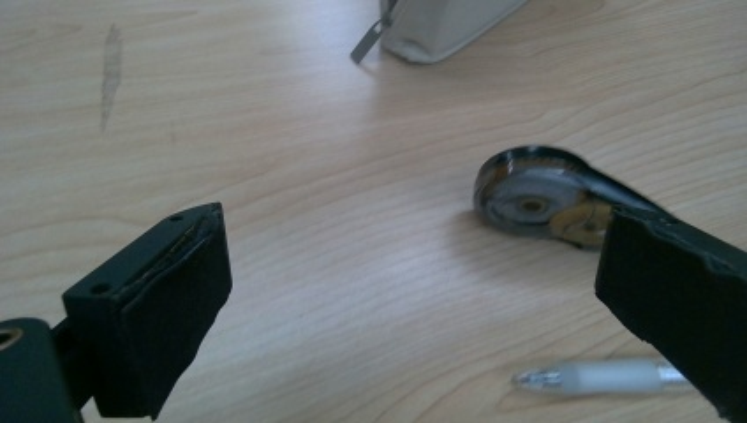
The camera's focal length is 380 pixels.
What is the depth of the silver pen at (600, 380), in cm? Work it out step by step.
True size ≈ 1.1 cm
Edges: (600, 363), (601, 392)
Size in pixels = √((601 - 600)² + (392 - 363)²) = 29 px
Distance from the camera = focal length · true size / size in pixels = 380 · 1.1 / 29 = 14.4 cm
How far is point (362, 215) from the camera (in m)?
0.18
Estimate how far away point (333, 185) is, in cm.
18.9
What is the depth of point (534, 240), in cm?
18.0
